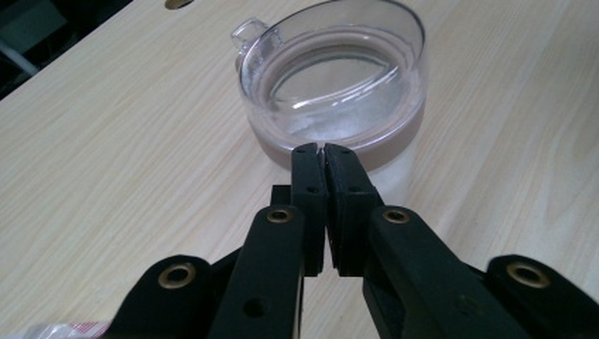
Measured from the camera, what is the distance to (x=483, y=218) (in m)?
0.181

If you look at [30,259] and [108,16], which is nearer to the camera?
[30,259]

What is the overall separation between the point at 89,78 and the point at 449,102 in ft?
1.259

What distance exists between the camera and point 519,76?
22.9 cm

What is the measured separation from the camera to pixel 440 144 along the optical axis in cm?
21.3

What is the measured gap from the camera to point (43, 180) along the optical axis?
281 millimetres

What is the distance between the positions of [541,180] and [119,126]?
34.6 centimetres

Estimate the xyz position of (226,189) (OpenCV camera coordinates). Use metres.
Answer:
(-0.055, 0.015, 0.231)

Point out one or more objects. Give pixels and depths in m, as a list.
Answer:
- cup (332, 43): 0.153 m

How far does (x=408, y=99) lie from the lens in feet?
0.403

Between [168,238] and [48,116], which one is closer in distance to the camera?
[168,238]

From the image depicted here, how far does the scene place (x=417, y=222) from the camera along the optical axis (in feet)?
0.234

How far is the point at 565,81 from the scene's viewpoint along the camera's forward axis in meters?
0.218

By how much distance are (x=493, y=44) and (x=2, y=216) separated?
1.459 ft

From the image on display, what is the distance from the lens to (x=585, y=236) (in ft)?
0.543

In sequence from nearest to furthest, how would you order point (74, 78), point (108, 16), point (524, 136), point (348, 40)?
point (348, 40), point (524, 136), point (74, 78), point (108, 16)

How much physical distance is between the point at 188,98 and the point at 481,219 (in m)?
0.264

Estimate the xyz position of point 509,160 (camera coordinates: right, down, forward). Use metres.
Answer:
(0.135, -0.006, 0.197)
